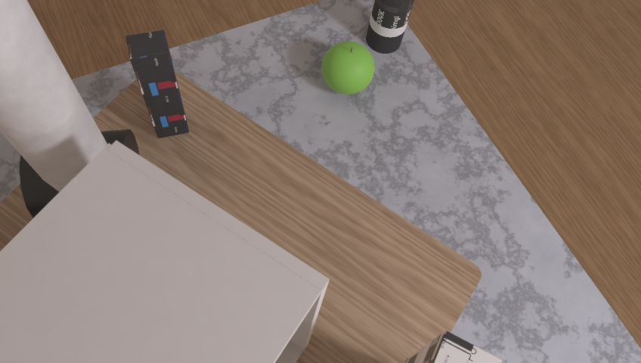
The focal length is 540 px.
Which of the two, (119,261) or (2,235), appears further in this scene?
(2,235)

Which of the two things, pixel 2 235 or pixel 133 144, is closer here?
pixel 133 144

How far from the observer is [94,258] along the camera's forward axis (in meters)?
0.427

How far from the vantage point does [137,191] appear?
45.6 centimetres

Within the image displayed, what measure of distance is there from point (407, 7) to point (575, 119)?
1.402 m

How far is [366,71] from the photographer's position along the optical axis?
2.649 ft

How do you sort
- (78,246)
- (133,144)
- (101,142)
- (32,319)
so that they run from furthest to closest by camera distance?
1. (133,144)
2. (101,142)
3. (78,246)
4. (32,319)

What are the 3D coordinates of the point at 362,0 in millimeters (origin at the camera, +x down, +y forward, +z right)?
(-318, 954, 74)

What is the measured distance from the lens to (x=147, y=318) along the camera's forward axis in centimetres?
41.0

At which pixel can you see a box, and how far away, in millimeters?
[158, 82], 685 millimeters

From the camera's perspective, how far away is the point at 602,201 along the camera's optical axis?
1826 millimetres

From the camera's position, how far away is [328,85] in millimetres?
834

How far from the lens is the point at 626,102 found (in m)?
2.026

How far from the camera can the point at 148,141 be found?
2.599 ft

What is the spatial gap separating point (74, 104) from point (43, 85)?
5.4 centimetres

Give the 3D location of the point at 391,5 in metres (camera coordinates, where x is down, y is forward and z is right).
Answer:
(-0.261, 0.808, 0.106)

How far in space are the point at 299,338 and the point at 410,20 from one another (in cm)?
174.1

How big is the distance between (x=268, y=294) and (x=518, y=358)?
1.384ft
